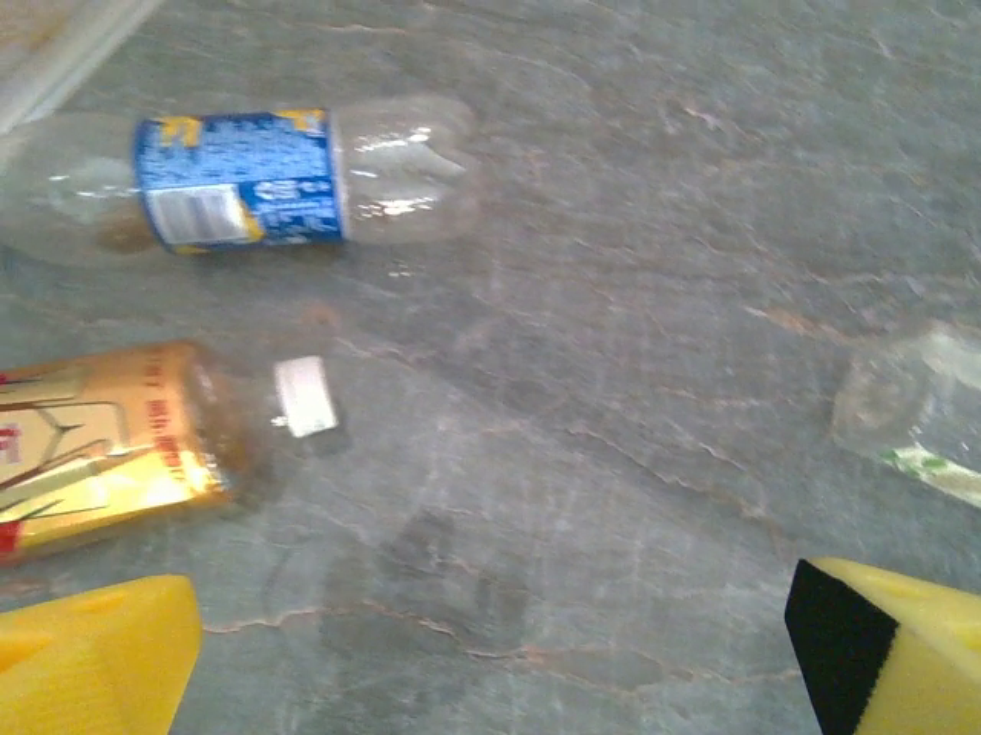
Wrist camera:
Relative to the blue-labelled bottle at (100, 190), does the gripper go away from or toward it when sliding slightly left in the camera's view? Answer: toward
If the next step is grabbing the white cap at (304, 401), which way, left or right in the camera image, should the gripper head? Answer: left
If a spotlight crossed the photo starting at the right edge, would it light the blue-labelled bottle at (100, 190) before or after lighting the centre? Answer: after
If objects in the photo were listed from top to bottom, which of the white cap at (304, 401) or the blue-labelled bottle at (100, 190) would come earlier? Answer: the blue-labelled bottle
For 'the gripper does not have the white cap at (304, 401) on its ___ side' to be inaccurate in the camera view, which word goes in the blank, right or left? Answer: left
